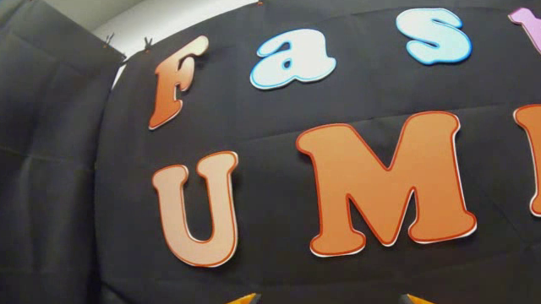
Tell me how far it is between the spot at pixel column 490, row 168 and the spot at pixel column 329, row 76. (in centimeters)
Straight line: 22.7 centimeters.
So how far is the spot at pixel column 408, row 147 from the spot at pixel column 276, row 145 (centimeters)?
I get 15.1 centimeters.
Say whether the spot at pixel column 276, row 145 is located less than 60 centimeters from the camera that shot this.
yes
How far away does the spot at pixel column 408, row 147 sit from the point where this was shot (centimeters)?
The spot at pixel column 408, row 147 sits about 25.5 centimeters away.
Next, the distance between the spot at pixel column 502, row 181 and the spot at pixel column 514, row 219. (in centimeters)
Best guess: 5.1 centimeters.
